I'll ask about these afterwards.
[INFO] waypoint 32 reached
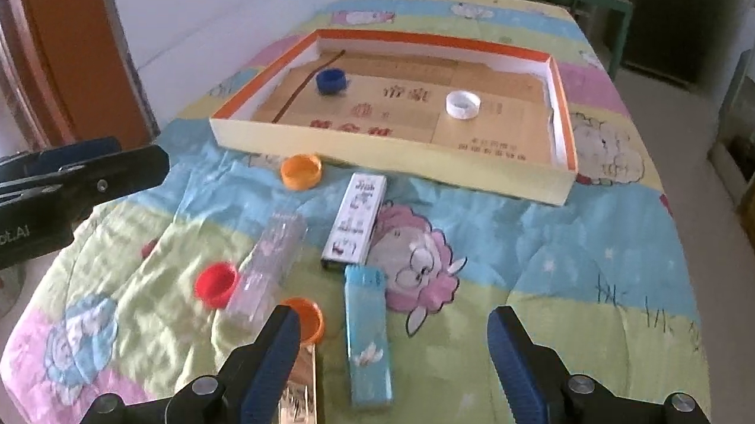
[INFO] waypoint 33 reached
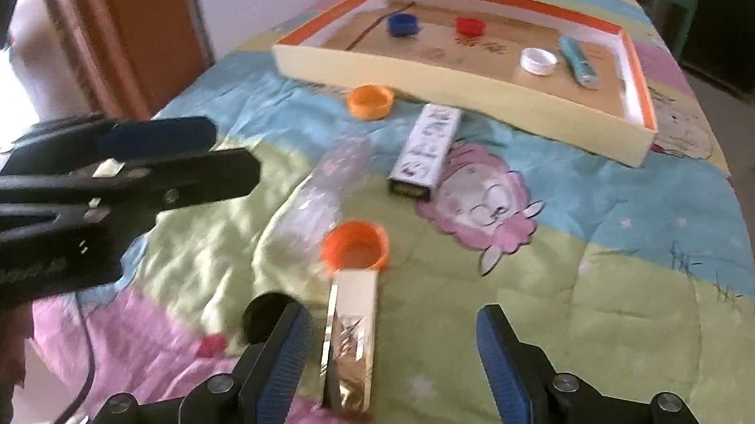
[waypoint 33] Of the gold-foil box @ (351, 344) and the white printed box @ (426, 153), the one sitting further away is the white printed box.
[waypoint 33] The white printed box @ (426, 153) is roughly 2.6 cm across.
